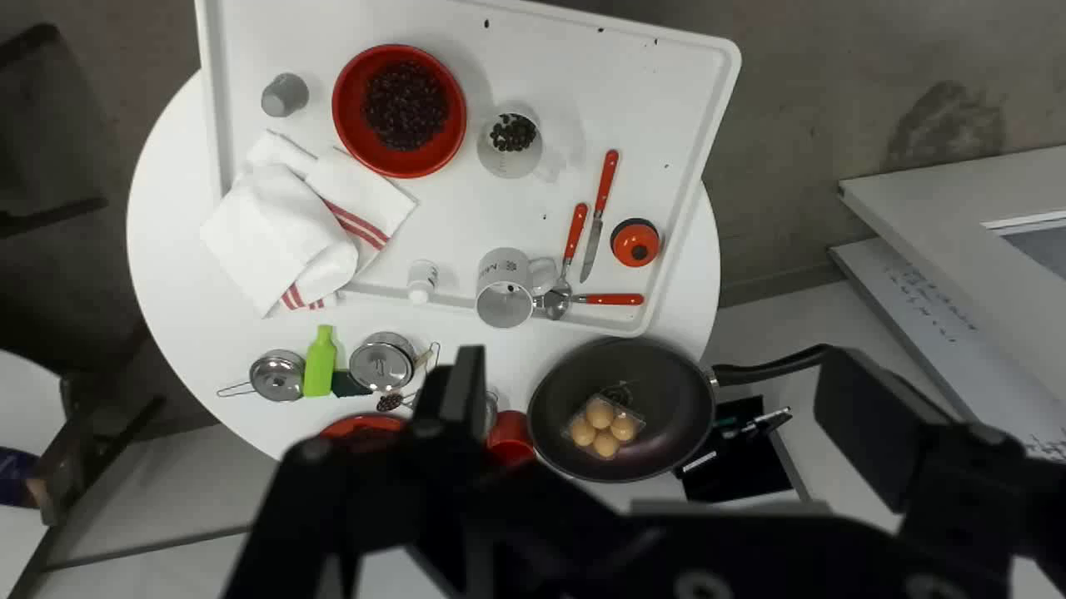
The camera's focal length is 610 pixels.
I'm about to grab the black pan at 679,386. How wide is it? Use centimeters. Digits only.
31.1
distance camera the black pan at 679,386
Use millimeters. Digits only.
1035
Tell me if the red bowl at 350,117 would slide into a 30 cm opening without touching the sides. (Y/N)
Y
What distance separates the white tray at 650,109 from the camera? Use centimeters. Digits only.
79.8
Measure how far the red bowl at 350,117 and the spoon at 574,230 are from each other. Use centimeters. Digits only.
33.6
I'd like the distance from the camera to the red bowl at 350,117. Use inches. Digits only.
30.0
